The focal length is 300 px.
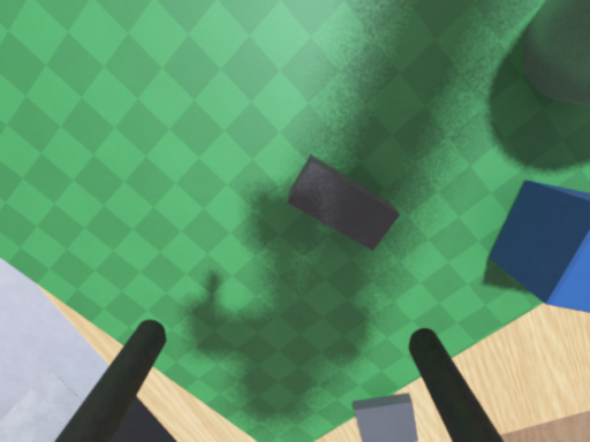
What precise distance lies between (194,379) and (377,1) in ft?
1.031

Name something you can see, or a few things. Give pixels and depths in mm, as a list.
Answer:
- tile (386, 419): 270 mm
- block (341, 203): 180 mm

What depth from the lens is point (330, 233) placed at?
8.61 inches

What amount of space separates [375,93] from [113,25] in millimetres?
159

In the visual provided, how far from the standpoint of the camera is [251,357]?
10.30 inches

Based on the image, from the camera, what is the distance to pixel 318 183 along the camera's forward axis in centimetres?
17.7

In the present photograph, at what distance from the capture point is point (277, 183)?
0.207 meters

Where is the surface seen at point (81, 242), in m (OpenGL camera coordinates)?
(-0.160, -0.016, -0.228)

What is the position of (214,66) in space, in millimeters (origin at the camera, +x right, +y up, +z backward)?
(-48, 93, -183)

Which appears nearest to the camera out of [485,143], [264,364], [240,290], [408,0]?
[408,0]

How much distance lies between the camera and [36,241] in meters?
0.228

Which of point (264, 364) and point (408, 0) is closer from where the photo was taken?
point (408, 0)

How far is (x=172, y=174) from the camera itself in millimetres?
207

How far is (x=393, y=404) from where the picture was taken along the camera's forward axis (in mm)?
264

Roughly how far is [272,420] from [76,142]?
28.4 cm

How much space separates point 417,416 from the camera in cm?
28.1

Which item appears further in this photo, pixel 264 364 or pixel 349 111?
pixel 264 364

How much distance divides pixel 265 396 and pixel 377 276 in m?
0.155
